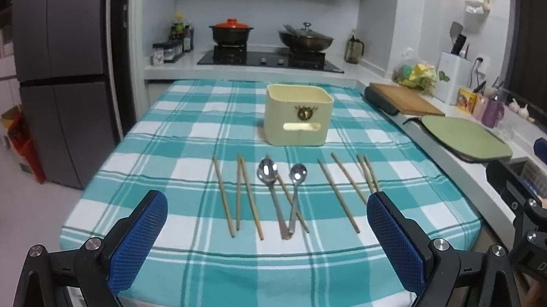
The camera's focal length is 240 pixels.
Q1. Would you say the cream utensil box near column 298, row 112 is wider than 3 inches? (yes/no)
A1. Yes

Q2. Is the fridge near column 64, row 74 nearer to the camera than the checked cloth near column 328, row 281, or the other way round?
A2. The checked cloth

